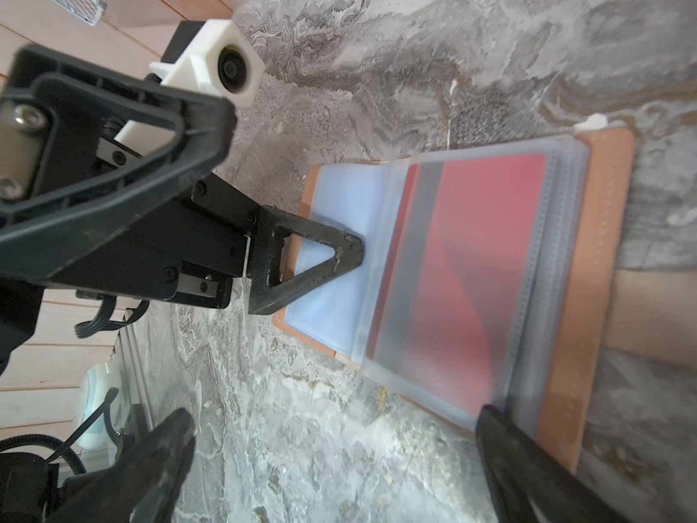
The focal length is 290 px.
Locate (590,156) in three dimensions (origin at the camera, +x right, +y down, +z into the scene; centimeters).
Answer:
(7.7, -3.2, 9.7)

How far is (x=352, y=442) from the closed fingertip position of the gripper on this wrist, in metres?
0.060

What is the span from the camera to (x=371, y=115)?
0.588 feet

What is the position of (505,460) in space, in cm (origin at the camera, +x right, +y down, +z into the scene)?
(4.4, 5.3, 8.6)

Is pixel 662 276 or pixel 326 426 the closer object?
pixel 662 276

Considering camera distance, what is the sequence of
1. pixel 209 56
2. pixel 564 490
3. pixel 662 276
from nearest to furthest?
pixel 564 490 < pixel 662 276 < pixel 209 56

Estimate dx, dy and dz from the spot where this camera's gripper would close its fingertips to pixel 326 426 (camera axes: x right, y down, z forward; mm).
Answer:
(-6, 33, 62)

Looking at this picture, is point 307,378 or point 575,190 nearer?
point 575,190

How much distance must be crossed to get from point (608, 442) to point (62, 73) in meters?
0.190

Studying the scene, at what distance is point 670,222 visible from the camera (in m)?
0.088

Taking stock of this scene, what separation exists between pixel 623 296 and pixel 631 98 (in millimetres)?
61

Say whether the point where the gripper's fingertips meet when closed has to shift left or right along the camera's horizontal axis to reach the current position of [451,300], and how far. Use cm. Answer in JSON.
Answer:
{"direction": "right", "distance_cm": 4.4}

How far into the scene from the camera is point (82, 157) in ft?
0.294

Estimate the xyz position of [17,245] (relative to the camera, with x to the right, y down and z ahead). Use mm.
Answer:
(-88, -4, 73)

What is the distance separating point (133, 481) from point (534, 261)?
0.397 feet

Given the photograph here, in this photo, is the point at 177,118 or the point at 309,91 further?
the point at 309,91

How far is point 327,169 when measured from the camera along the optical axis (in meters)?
0.182

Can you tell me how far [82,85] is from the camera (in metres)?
0.079

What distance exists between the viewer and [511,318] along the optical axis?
0.324ft

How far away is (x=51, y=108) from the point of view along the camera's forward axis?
8.3 centimetres

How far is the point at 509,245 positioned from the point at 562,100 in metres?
0.058

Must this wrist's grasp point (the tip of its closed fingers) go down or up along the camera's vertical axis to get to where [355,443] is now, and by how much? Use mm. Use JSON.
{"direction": "down", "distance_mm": 33}

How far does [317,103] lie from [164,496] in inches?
8.96

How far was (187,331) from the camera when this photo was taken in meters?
0.307

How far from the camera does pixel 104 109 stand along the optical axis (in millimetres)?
86

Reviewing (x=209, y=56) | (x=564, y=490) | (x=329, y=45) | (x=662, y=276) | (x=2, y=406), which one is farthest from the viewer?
(x=2, y=406)
